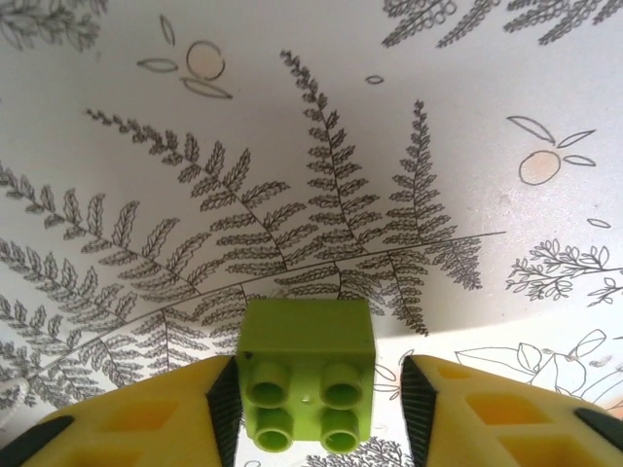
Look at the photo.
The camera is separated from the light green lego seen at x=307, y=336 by 8.7 cm.
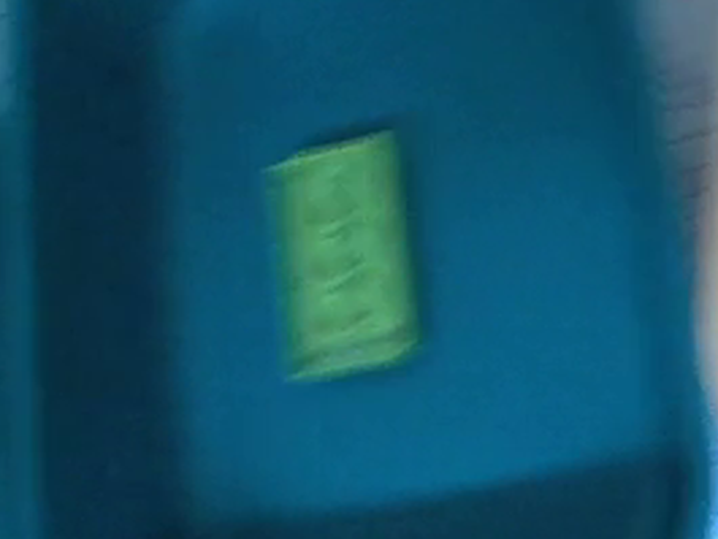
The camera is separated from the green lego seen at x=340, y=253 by 30.5 cm.
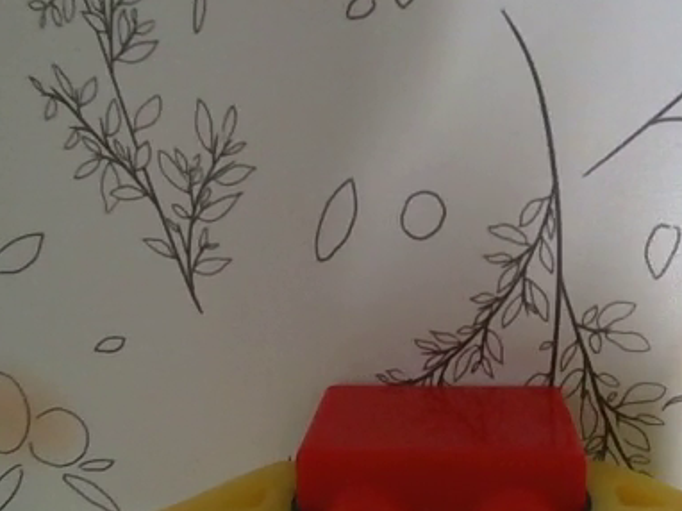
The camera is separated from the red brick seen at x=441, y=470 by 7.5 cm.
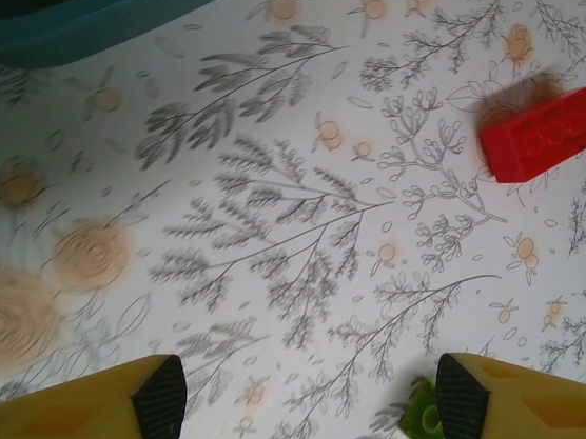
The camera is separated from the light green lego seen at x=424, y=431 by 20.9 cm.
